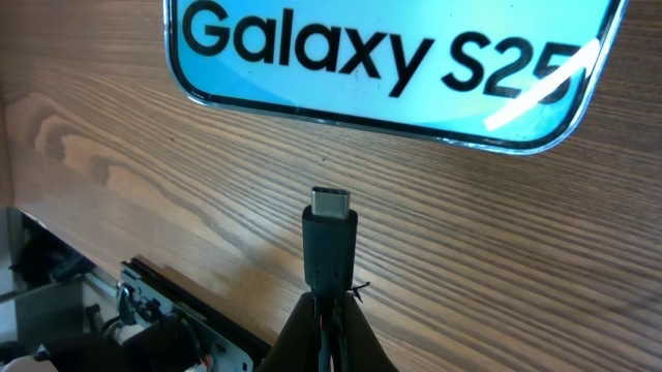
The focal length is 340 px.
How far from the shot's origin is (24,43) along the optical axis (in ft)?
1.71

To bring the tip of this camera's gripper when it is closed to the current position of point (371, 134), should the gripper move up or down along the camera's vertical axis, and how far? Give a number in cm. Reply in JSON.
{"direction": "up", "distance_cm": 7.4}

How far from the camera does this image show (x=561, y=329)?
21.8cm

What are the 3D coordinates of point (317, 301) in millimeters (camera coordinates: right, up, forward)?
(-3, -29, 85)

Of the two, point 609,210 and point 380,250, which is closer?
point 609,210

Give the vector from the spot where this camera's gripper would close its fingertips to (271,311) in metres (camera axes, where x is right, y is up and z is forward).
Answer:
(-0.058, -0.097, 0.255)

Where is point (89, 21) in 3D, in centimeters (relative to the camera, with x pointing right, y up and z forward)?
(-30.6, 21.1, 42.6)

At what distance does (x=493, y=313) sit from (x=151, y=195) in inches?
15.51

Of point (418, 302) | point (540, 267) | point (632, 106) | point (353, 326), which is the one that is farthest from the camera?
point (418, 302)

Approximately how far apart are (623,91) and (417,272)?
0.17 m

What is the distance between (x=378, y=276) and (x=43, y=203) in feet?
2.04

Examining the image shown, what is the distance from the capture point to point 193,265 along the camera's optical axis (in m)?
0.40

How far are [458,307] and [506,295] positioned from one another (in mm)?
35

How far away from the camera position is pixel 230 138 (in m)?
0.34

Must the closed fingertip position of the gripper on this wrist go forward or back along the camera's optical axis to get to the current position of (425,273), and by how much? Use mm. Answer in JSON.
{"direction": "forward", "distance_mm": 164}

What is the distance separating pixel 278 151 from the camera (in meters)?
0.31

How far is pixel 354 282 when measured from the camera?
29.3 centimetres

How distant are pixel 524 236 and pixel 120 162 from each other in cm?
46.7

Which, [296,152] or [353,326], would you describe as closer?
[353,326]

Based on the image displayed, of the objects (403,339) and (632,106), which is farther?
(403,339)

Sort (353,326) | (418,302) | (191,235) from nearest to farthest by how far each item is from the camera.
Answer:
(353,326), (418,302), (191,235)

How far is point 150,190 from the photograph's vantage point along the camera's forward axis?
420 millimetres

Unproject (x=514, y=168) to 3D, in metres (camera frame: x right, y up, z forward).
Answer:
(0.121, 0.011, 0.216)

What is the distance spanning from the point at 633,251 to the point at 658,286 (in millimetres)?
23

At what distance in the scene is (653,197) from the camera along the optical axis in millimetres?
185

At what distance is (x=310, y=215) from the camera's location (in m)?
0.08

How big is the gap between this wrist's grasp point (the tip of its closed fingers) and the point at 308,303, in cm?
1.4
